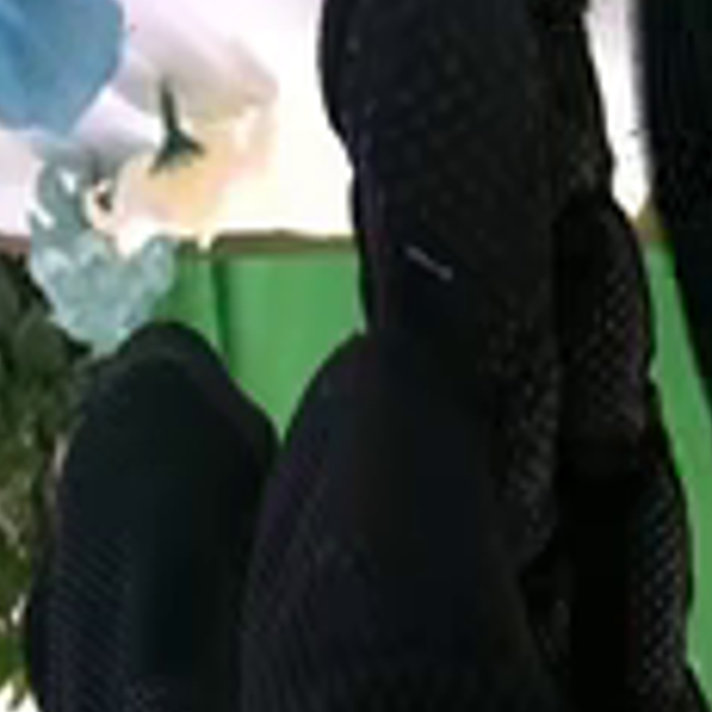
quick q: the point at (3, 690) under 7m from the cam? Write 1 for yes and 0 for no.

1

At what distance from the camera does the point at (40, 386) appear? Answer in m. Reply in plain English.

In this image, the depth of the point at (40, 386) is roughly 2.74m.

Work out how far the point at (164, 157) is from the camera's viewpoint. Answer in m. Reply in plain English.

In this image, the depth of the point at (164, 157) is roughly 0.18m.

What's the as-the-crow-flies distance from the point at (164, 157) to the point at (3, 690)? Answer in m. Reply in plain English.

The point at (164, 157) and the point at (3, 690) are 3.01m apart.

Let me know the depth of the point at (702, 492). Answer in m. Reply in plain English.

The camera sees the point at (702, 492) at a depth of 1.02m.

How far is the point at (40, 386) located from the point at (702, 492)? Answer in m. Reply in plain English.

Taking depth into account, the point at (40, 386) and the point at (702, 492) are 2.41m apart.

